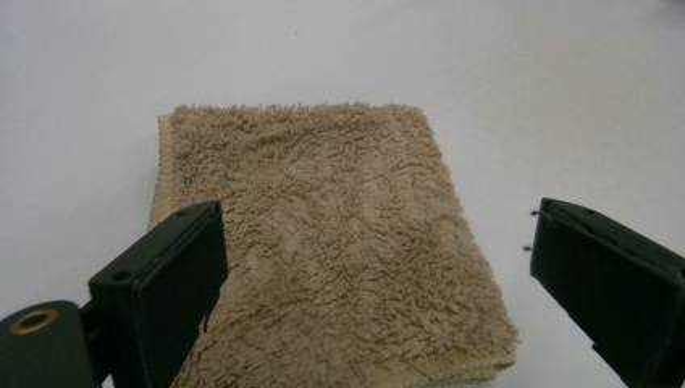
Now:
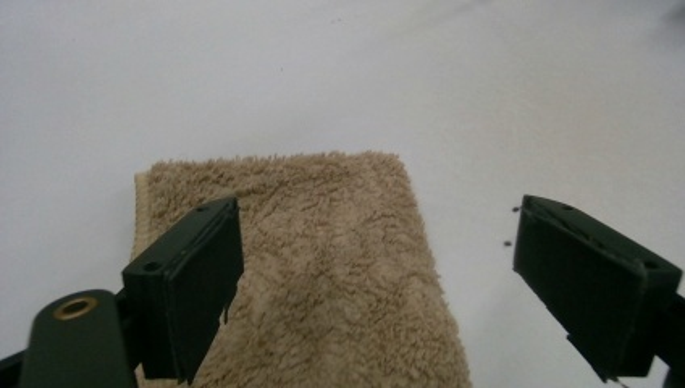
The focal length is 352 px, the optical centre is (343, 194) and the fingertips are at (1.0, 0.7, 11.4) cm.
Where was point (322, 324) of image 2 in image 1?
[356, 262]
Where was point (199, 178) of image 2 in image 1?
[223, 123]
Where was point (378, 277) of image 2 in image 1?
[409, 219]
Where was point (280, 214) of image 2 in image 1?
[305, 161]
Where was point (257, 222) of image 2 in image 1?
[283, 168]
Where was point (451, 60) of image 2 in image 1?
[462, 30]
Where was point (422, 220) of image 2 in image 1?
[448, 170]
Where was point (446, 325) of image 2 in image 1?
[481, 265]
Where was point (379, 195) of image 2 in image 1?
[405, 145]
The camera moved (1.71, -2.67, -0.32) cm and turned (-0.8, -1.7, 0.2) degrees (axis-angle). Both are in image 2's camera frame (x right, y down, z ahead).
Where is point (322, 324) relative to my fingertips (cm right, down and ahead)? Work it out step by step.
Same point in image 1: (356, 262)
Lens distortion: small
Corrected for the turn = (356, 262) rotated by (0.8, 1.7, -0.2) degrees = (367, 257)
Parallax in y = 257 - 324 = -67 px
Pixels from centre = 257 - 194 = 63 px
Depth = (focal length * move down - pixels from centre * move ahead) / parallax = (352 * (-2.67) - 63 * (-0.32)) / (-67) = (-939.84 - (-20.16)) / (-67) = -919.68 / (-67) = 13.7 cm
Right of the camera = (x - centre x) * depth / focal length = (322 - 343) * 13.7 / 352 = -0.8 cm
Down from the camera = (y - centre y) * depth / focal length = (324 - 194) * 13.7 / 352 = 5.1 cm
From the fingertips = (right, down, depth) - fingertips = (-0.8, 5.1, 13.7) - (1.0, 0.7, 11.4) = (-1.8, 4.4, 2.3) cm
Between the fingers? no
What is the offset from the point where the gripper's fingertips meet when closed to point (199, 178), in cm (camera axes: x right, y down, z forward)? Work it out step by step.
Same point in image 1: (223, 123)
Lens distortion: small
Corrected for the turn = (223, 123) rotated by (0.8, 1.7, -0.2) degrees = (234, 119)
Parallax in y = 119 - 178 = -59 px
Pixels from centre = 119 - 194 = -75 px
Depth = (focal length * move down - pixels from centre * move ahead) / parallax = (352 * (-2.67) - (-75) * (-0.32)) / (-59) = (-939.84 - 24) / (-59) = -963.84 / (-59) = 16.3 cm
Right of the camera = (x - centre x) * depth / focal length = (199 - 343) * 16.3 / 352 = -6.7 cm
Down from the camera = (y - centre y) * depth / focal length = (178 - 194) * 16.3 / 352 = -0.7 cm
From the fingertips = (right, down, depth) - fingertips = (-6.7, -0.7, 16.3) - (1.0, 0.7, 11.4) = (-7.7, -1.4, 4.9) cm
Between the fingers? no
